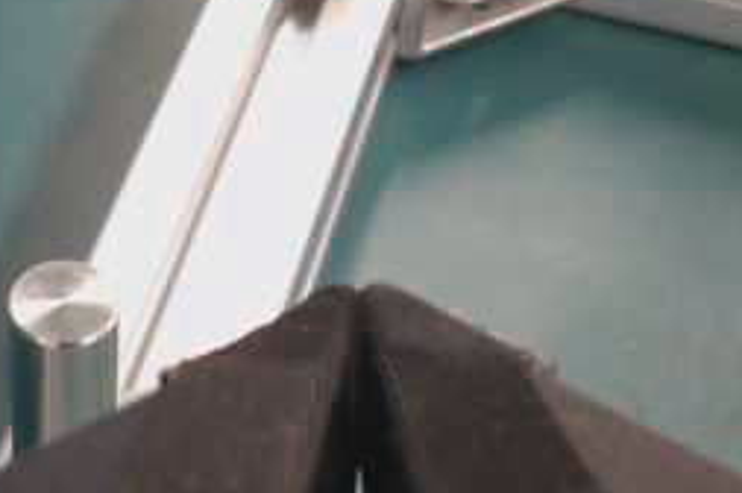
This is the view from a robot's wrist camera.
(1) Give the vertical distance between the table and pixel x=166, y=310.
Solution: 1.8 cm.
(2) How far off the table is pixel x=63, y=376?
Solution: 7.7 cm.
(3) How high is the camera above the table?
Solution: 22.2 cm.
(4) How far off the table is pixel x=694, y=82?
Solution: 0.0 cm.
